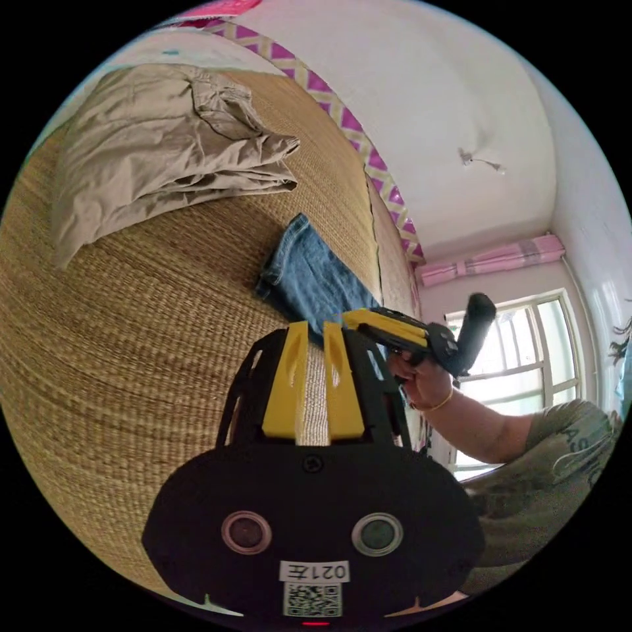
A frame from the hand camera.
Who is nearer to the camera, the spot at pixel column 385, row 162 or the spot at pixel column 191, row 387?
the spot at pixel column 191, row 387
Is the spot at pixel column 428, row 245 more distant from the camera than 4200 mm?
no
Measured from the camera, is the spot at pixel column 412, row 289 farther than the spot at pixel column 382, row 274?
yes
